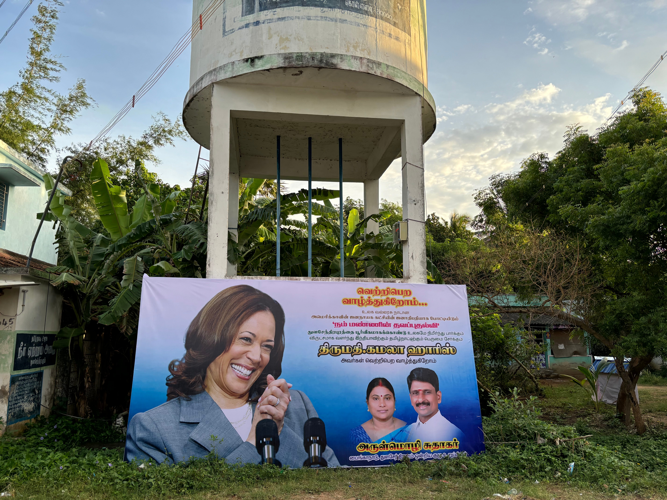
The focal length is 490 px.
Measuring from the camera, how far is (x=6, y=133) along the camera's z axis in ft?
54.3

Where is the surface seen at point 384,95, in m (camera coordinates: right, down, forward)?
(0.88, -2.67, 8.55)

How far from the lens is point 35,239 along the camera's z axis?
7789mm

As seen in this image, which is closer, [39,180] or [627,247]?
[627,247]

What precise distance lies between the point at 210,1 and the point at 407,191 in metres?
4.88

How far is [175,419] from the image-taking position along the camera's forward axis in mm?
6453

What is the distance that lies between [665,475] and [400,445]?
3499 millimetres

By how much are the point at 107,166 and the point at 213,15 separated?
17.2 feet

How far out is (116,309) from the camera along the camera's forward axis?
7.83 m

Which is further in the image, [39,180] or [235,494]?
[39,180]

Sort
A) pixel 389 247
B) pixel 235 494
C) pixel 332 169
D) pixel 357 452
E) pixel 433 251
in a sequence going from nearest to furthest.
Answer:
pixel 235 494 → pixel 357 452 → pixel 389 247 → pixel 332 169 → pixel 433 251

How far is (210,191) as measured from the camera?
791cm

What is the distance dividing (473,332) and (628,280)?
340cm

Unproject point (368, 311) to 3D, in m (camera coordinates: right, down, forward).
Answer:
(0.53, 0.93, 7.46)

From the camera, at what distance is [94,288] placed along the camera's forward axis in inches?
344

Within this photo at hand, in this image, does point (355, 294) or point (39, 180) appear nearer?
point (355, 294)

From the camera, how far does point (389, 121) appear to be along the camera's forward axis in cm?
862

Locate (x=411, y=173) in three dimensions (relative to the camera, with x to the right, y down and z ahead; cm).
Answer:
(133, -130, 838)

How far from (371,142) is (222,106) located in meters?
3.44

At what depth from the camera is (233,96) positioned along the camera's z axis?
8.15 m

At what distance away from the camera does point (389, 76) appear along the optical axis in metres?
8.12

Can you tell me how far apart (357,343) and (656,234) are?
5.75 m

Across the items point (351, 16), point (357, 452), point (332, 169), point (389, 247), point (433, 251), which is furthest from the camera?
point (433, 251)
